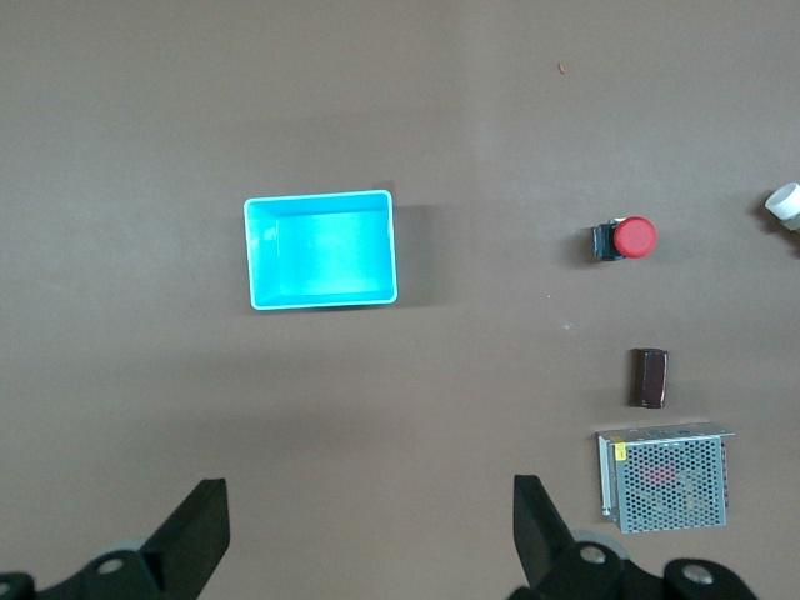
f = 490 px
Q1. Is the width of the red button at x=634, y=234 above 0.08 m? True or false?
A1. False

